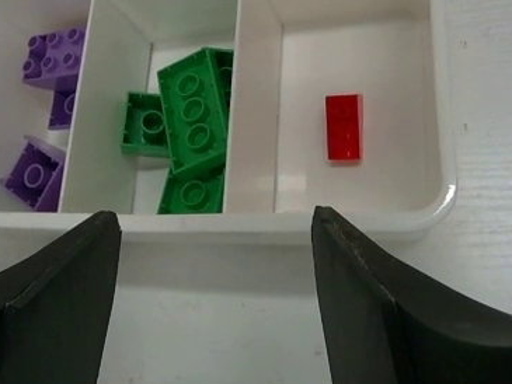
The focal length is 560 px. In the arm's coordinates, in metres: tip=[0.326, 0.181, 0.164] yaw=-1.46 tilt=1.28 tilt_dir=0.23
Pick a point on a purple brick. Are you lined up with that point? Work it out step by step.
Purple brick: at (58, 110)
Spot straight below the gripper: (338, 287)
Gap right in the picture ≈ -0.156 m
Gap up in the picture ≈ 0.113 m
Picture right, in the arm's axes = (cos(yaw), sin(yaw)) = (cos(-1.46), sin(-1.46)) = (0.111, -0.994)
Picture up, in the arm's axes = (-sin(yaw), cos(yaw)) = (0.994, 0.111)
Move = gap right * picture right + gap up * picture up = -0.156 * (0.111, -0.994) + 0.113 * (0.994, 0.111) = (0.095, 0.168) m
New position = tip + move = (0.326, 0.181) + (0.095, 0.168) = (0.421, 0.349) m
Length of the move = sqrt(0.095^2 + 0.168^2) = 0.193 m
Lined up (within 0.02 m)? 0.193 >= 0.02, so no
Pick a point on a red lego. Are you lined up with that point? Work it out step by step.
Red lego: at (341, 107)
Spot straight below the gripper: (338, 287)
Gap right in the picture ≈ 0.015 m
Gap up in the picture ≈ 0.083 m
Picture right, in the arm's axes = (cos(yaw), sin(yaw)) = (cos(-1.46), sin(-1.46)) = (0.111, -0.994)
Picture up, in the arm's axes = (-sin(yaw), cos(yaw)) = (0.994, 0.111)
Move = gap right * picture right + gap up * picture up = 0.015 * (0.111, -0.994) + 0.083 * (0.994, 0.111) = (0.084, -0.006) m
New position = tip + move = (0.326, 0.181) + (0.084, -0.006) = (0.410, 0.175) m
Length of the move = sqrt(0.084^2 + (-0.006)^2) = 0.084 m
Lined up (within 0.02 m)? 0.084 >= 0.02, so no
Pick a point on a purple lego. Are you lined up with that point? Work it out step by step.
Purple lego: at (37, 177)
Spot straight below the gripper: (338, 287)
Gap right in the picture ≈ -0.158 m
Gap up in the picture ≈ 0.067 m
Picture right, in the arm's axes = (cos(yaw), sin(yaw)) = (cos(-1.46), sin(-1.46)) = (0.111, -0.994)
Picture up, in the arm's axes = (-sin(yaw), cos(yaw)) = (0.994, 0.111)
Move = gap right * picture right + gap up * picture up = -0.158 * (0.111, -0.994) + 0.067 * (0.994, 0.111) = (0.049, 0.164) m
New position = tip + move = (0.326, 0.181) + (0.049, 0.164) = (0.375, 0.345) m
Length of the move = sqrt(0.049^2 + 0.164^2) = 0.171 m
Lined up (within 0.02 m)? 0.171 >= 0.02, so no
